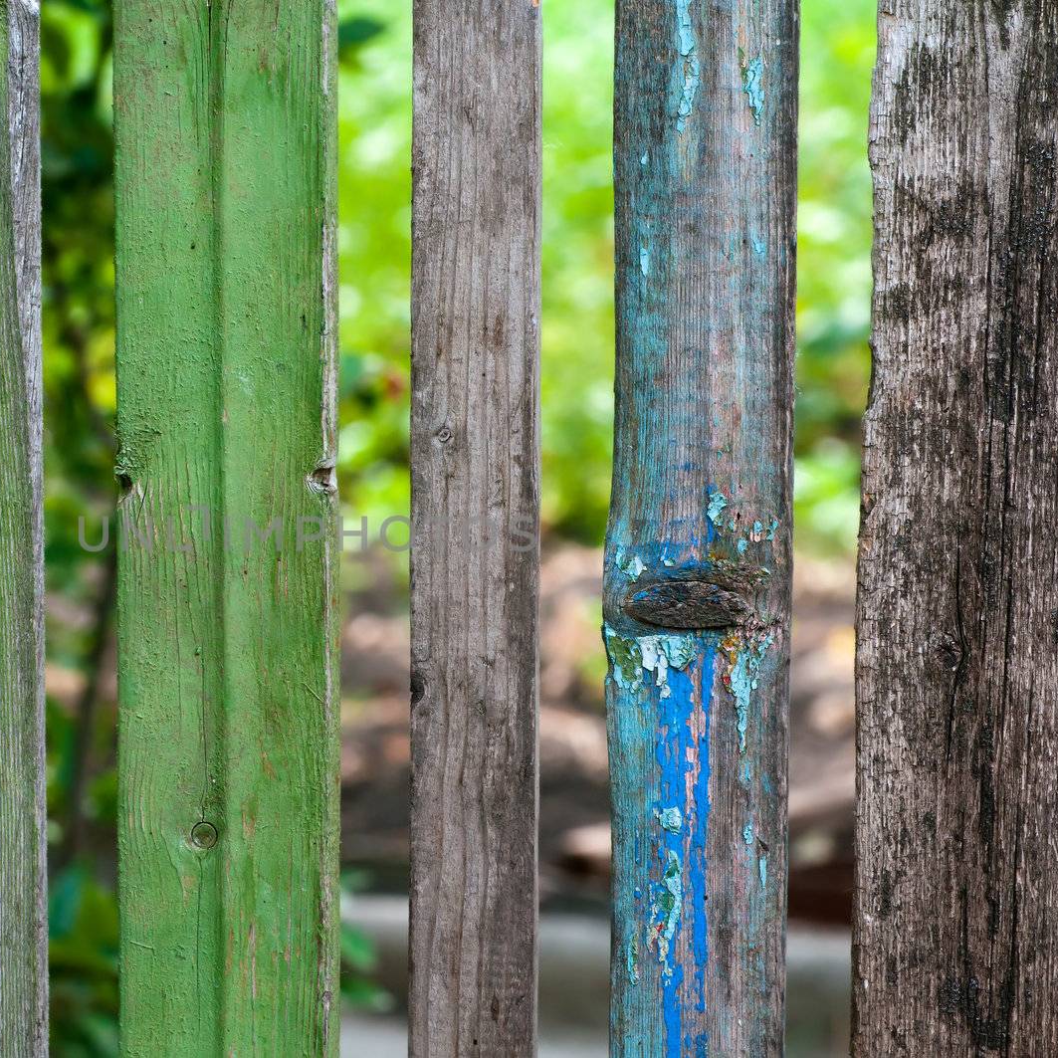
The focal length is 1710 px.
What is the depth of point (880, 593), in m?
0.69
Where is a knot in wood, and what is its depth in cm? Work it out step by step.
Pixel: (688, 606)
Endpoints: (626, 602), (749, 607)
Span in pixels = √((749 − 626)² + (607 − 602)²) = 123 px
Actual span ≈ 5.0 cm
Depth = focal length × actual span / span in pixels = 1710 × 5.0 / 123 = 69.5 cm
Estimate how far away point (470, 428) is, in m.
0.69
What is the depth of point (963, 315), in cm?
68.2
